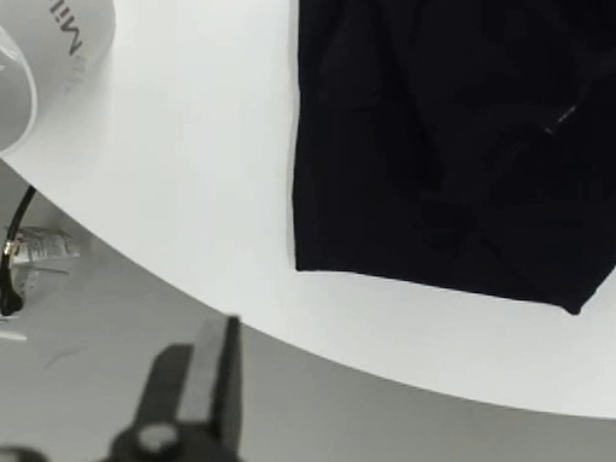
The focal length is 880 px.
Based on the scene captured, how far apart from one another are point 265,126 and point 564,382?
0.779 feet

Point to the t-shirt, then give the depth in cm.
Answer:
[457,56], 43.1 cm

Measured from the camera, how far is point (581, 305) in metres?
0.494

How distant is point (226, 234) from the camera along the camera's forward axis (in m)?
0.529

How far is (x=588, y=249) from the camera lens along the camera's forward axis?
0.469 metres

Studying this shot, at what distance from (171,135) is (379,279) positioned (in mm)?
146

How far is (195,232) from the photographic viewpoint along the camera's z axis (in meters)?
0.534

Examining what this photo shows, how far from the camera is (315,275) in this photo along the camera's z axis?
532mm

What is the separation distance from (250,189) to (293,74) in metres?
0.078

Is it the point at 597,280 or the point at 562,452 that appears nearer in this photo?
the point at 597,280

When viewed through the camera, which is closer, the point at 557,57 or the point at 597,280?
the point at 557,57

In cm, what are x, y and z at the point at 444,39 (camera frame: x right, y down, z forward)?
(6.6, -9.2, 42.9)

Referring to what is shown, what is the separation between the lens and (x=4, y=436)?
0.813 m

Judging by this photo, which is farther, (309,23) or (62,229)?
(62,229)

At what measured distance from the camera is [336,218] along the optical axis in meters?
0.502

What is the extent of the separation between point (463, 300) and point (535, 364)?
62 millimetres

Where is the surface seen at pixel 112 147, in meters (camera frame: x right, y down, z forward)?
(-0.112, -0.048, 0.512)

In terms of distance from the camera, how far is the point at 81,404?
846 millimetres
